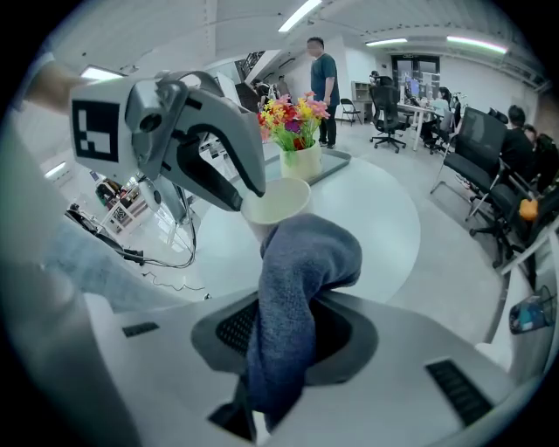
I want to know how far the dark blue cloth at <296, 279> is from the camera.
about 7.0 centimetres
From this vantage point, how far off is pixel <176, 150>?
about 9.0 centimetres
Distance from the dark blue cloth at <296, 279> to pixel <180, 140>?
about 14.2 centimetres
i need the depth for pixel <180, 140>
about 8.6 centimetres
